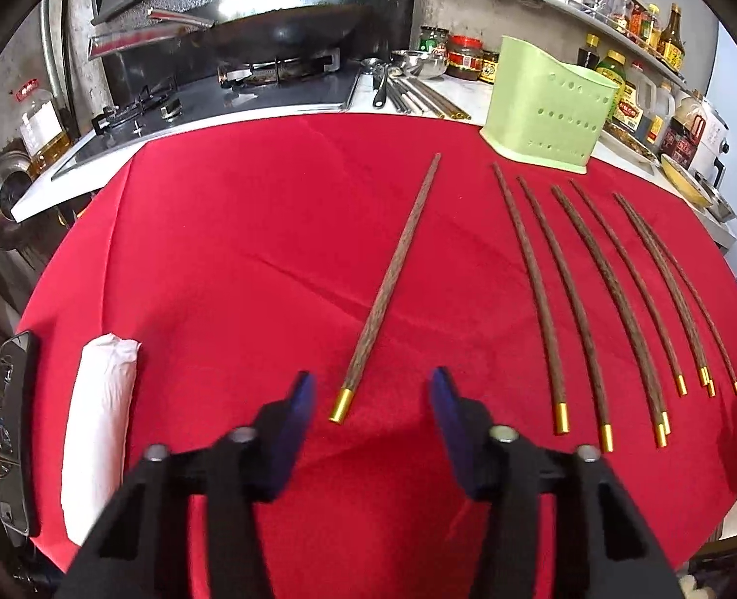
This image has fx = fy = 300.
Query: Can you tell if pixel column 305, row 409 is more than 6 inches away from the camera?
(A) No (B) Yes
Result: A
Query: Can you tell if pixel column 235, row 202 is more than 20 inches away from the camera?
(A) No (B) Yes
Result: A
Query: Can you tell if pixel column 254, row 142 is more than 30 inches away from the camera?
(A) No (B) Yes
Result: A
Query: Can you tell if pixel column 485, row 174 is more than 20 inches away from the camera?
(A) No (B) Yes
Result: A
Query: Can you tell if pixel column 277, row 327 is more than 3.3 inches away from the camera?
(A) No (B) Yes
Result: B
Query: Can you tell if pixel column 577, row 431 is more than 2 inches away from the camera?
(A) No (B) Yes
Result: B
